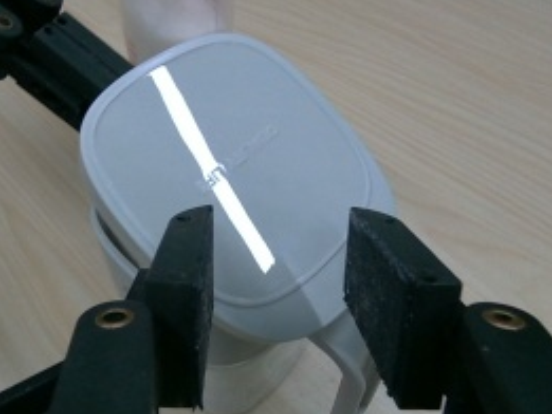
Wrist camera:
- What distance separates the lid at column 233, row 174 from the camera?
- around 136mm
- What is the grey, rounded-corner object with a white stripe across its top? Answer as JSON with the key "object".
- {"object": "lid"}
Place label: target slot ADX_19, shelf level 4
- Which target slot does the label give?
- ADX_19
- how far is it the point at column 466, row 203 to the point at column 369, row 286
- around 232mm
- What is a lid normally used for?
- It is used to cover a container and keep its contents inside.
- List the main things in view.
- Lidded container, black gripper fingers, pinkish object, wooden surface
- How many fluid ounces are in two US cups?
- 16 fluid ounces
